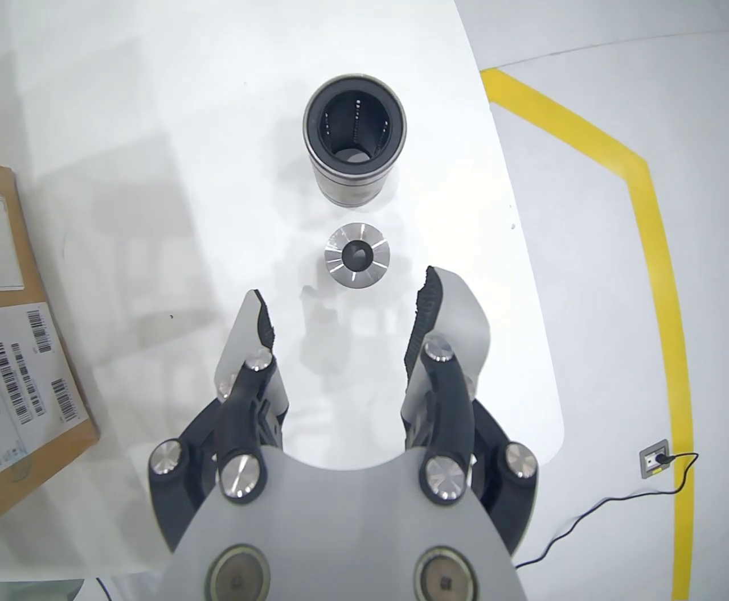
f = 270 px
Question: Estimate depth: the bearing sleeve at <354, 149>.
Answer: 197 mm

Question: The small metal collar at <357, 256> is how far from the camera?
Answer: 154 mm

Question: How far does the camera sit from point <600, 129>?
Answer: 746 mm

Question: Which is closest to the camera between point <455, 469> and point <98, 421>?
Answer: point <455, 469>

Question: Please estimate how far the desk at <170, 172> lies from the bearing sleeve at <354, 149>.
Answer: 138 mm

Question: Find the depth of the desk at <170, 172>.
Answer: 197 mm

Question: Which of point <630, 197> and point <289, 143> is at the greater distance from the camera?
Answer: point <630, 197>

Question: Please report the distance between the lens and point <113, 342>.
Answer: 207 mm

